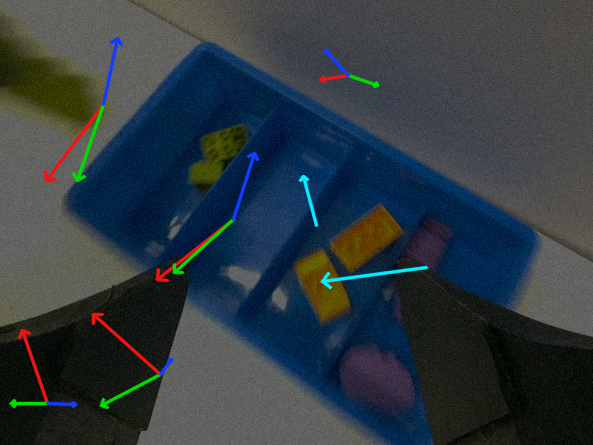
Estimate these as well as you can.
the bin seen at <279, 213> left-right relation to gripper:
Left.
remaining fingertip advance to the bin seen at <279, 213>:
16.5 centimetres.
